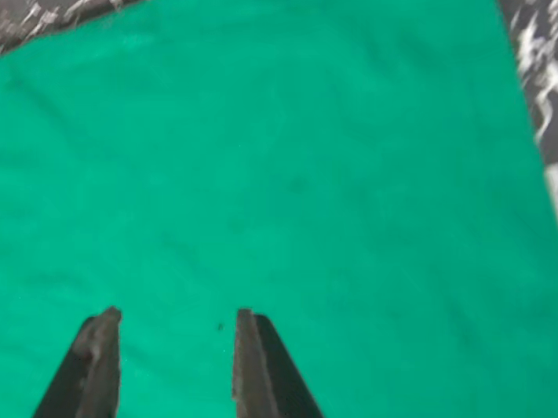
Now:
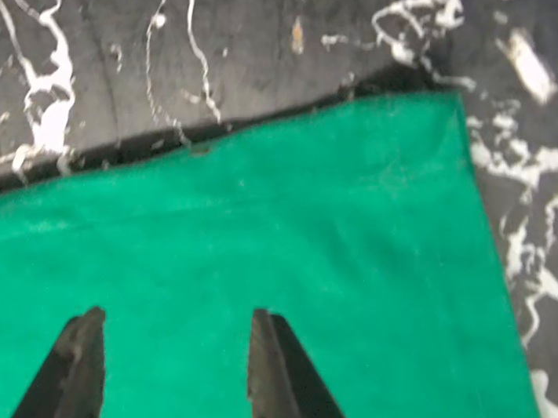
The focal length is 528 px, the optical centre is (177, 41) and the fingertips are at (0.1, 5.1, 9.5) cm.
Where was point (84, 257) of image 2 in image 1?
[165, 71]
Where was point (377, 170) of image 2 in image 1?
out of view
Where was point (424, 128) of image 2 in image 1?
out of view
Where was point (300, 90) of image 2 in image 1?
out of view
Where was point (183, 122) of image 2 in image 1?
out of view
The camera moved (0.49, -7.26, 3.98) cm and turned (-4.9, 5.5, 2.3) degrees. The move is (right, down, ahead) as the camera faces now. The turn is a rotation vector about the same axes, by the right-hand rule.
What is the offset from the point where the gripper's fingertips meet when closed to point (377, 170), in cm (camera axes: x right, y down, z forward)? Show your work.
Same point in image 1: out of view, so can't triangulate
Depth: about 14.0 cm
Right of the camera: about 5.3 cm
Down from the camera: about 3.2 cm
Offset = (right, down, depth) - fingertips = (5.3, 3.2, 14.0) - (0.1, 5.1, 9.5) = (5.2, -1.9, 4.5) cm
Between the fingers? no
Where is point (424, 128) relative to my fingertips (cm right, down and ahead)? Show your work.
Same point in image 1: out of view, so can't triangulate
Depth: about 13.1 cm
Right of the camera: about 6.1 cm
Down from the camera: about 2.0 cm
Offset = (right, down, depth) - fingertips = (6.1, 2.0, 13.1) - (0.1, 5.1, 9.5) = (6.0, -3.1, 3.6) cm
Between the fingers? no
